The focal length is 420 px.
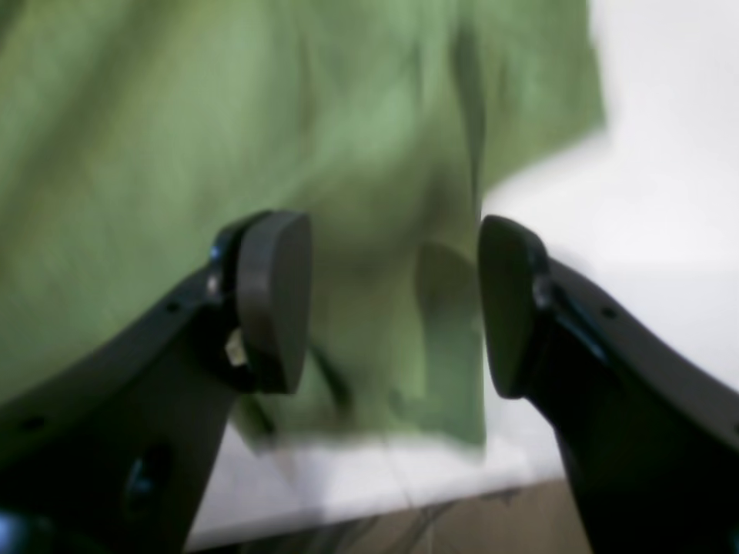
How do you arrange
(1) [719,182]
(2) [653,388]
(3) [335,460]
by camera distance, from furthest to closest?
(3) [335,460]
(1) [719,182]
(2) [653,388]

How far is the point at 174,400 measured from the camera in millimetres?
74

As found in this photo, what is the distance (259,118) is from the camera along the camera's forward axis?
21.8cm

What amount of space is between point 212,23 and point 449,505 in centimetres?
27.8

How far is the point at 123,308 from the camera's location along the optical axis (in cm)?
28.2

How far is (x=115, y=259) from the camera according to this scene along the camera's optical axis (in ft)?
0.903

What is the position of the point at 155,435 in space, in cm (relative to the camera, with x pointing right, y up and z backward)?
(-3.4, -2.5, -6.9)

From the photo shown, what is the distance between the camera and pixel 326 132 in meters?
0.206

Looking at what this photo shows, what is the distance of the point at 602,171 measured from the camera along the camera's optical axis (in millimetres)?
167

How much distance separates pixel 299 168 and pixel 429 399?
0.134 m

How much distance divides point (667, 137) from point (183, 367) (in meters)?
0.182

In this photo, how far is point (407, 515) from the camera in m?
0.231

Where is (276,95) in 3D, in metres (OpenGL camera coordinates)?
(-0.046, 0.090, -0.212)

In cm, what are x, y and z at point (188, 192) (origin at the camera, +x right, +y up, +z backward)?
(-10.2, 4.8, -24.4)

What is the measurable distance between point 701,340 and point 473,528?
0.471 feet

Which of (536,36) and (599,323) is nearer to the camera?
(599,323)

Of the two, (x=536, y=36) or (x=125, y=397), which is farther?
(x=536, y=36)

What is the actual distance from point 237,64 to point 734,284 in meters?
0.244

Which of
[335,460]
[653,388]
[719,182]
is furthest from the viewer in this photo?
[335,460]

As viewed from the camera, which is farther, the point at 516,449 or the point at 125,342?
the point at 516,449

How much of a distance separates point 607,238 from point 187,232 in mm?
219

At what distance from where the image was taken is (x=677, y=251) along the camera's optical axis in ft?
0.532

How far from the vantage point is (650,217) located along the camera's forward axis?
0.536 ft
